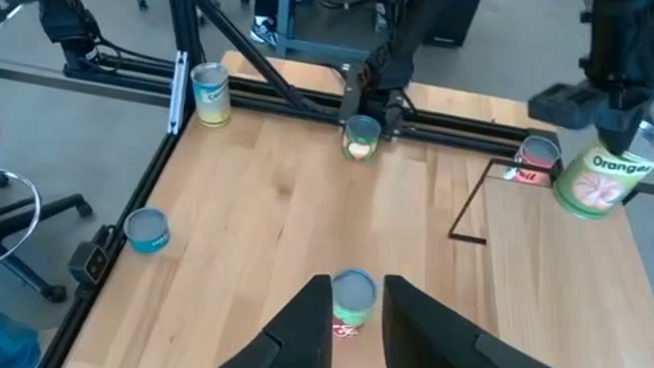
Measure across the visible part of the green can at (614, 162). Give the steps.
Physical span ≈ 14.5 cm
Opposite edges: (567, 210), (653, 124)
Span in pixels = √((653 − 567)² + (210 − 124)²) = 122 px
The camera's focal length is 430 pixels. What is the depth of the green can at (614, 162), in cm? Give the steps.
Distance from the camera = focal length × physical span ÷ span in pixels = 430 × 14.5 ÷ 122 = 51.1 cm
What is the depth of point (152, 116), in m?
2.048
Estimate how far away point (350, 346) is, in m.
0.603
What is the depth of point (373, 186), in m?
0.786
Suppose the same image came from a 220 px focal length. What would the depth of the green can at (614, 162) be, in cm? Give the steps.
Distance from the camera = focal length × physical span ÷ span in pixels = 220 × 14.5 ÷ 122 = 26.1 cm
